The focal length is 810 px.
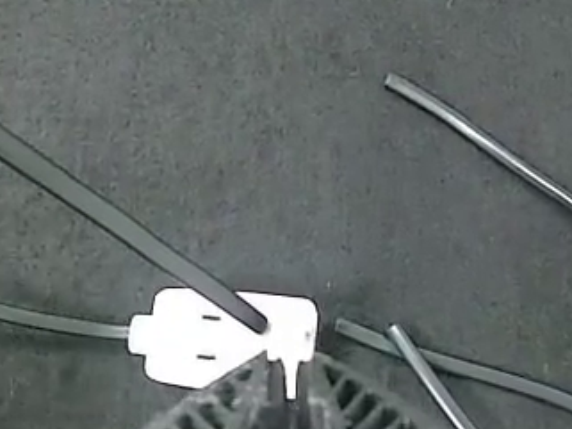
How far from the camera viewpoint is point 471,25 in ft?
0.918

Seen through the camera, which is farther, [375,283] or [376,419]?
[375,283]

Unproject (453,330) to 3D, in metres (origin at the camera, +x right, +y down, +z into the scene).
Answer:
(0.053, 0.037, 0.253)

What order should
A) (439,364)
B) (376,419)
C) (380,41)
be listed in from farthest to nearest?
(380,41)
(439,364)
(376,419)

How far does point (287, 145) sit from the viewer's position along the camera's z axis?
27.2cm

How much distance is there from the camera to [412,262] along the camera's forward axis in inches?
10.23

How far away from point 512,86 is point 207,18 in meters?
0.106

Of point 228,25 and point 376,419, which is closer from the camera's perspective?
point 376,419

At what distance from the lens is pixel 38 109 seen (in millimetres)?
280

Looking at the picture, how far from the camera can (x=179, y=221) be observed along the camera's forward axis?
0.268 metres

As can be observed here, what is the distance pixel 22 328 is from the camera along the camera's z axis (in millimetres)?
262

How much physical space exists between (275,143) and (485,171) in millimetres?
71

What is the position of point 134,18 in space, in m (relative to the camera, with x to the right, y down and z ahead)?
(-0.051, -0.066, 0.286)

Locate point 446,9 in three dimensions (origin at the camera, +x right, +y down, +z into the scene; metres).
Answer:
(0.055, -0.071, 0.282)

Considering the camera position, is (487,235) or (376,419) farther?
(487,235)

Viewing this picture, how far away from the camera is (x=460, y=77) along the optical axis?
0.903 ft

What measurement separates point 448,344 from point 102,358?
0.109 m

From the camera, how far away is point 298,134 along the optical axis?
0.896 ft

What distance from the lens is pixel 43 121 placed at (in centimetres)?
27.8

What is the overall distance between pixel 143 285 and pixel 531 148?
136mm

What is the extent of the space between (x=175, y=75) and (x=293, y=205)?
0.198 feet

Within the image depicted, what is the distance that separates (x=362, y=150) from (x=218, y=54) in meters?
0.059

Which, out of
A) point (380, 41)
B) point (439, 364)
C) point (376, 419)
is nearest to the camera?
point (376, 419)
